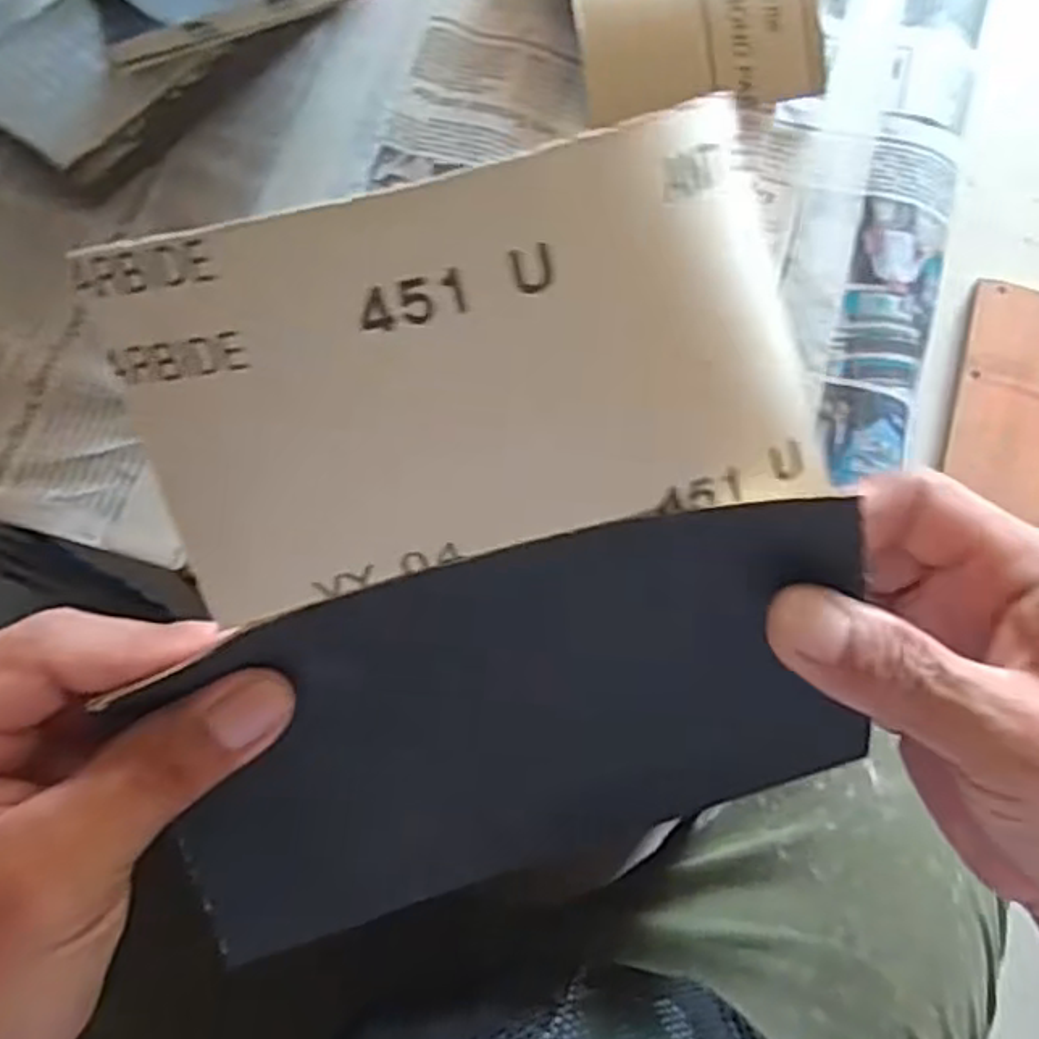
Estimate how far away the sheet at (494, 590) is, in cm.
24.5
